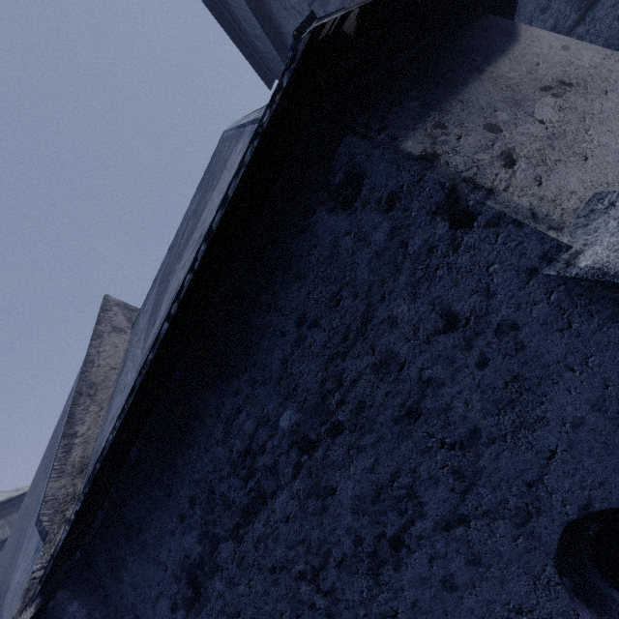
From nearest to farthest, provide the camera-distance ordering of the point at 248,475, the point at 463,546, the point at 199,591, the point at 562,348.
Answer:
the point at 562,348, the point at 463,546, the point at 248,475, the point at 199,591

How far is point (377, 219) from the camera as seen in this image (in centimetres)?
246

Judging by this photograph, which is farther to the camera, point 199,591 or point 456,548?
point 199,591

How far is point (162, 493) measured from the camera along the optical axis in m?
3.46

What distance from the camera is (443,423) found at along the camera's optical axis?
7.55 ft

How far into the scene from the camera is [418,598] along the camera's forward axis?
7.87 feet

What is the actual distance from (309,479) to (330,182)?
258 cm

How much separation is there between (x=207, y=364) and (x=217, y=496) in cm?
135

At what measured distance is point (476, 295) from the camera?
220 cm

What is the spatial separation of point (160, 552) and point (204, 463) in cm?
132

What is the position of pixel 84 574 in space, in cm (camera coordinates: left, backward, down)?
(286, -394, 337)

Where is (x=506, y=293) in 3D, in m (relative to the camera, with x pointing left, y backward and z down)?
(-1.35, -2.12, -0.11)

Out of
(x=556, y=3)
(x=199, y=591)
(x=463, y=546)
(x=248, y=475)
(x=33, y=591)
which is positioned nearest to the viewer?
(x=463, y=546)

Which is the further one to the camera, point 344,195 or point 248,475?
point 248,475

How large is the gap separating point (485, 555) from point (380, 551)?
2.52 feet

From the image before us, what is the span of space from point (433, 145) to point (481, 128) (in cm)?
53

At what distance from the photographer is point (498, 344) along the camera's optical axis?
2.15 metres

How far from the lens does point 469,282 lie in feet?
7.25

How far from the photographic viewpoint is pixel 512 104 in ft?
9.28

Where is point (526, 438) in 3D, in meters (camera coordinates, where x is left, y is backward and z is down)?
(-1.47, -2.10, 0.88)

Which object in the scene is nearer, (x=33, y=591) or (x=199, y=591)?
(x=199, y=591)

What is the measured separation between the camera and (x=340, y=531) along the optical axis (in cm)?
264

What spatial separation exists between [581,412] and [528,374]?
1.18 ft
